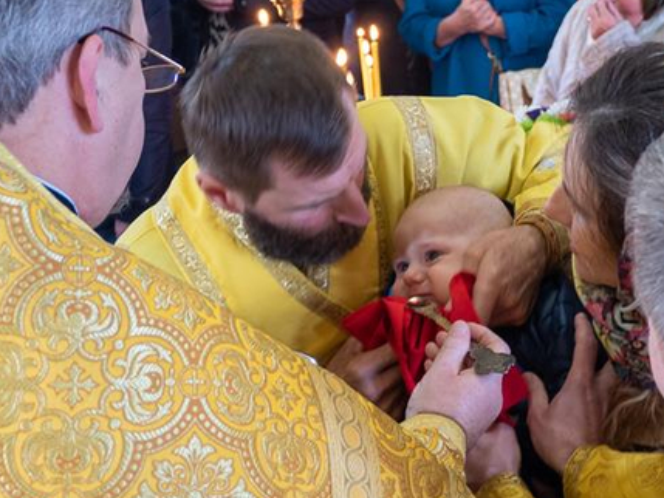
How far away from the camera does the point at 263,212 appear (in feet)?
6.99

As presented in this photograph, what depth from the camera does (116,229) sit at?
5.11 metres

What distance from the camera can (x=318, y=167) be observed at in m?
2.06

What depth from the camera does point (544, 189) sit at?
2316 mm

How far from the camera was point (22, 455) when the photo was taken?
1231 millimetres

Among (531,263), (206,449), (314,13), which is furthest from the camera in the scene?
(314,13)

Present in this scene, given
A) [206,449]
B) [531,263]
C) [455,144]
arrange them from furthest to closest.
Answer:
[455,144] > [531,263] > [206,449]

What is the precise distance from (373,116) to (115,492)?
133 cm

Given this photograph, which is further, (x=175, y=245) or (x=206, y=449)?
(x=175, y=245)

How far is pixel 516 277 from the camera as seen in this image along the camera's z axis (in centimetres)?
199

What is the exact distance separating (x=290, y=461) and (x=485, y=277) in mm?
791

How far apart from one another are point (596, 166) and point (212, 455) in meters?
0.75

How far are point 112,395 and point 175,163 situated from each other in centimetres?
455

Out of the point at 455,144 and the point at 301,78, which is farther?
the point at 455,144

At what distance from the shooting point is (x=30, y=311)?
4.06 feet

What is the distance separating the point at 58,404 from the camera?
123cm

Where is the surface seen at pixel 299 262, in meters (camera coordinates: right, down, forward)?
(-0.06, 0.02, 2.21)

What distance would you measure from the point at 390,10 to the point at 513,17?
0.95m

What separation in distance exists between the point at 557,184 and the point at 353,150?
0.35 meters

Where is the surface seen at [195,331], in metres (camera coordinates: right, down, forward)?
(-0.14, 0.08, 1.27)

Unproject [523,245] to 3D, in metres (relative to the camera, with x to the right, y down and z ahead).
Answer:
(0.32, -0.01, 2.02)

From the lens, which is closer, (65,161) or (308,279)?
(65,161)

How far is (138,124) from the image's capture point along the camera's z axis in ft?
5.05
